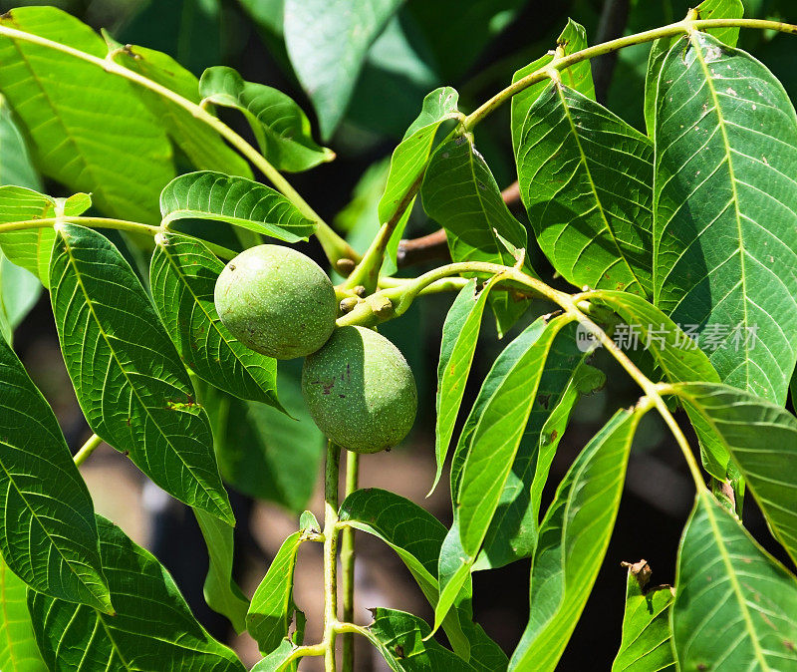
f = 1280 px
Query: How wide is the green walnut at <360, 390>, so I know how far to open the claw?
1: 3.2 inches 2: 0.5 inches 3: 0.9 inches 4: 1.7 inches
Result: 4
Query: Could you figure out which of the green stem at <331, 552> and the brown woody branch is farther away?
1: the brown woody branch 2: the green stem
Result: 1
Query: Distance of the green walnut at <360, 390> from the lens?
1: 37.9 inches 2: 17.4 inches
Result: 2
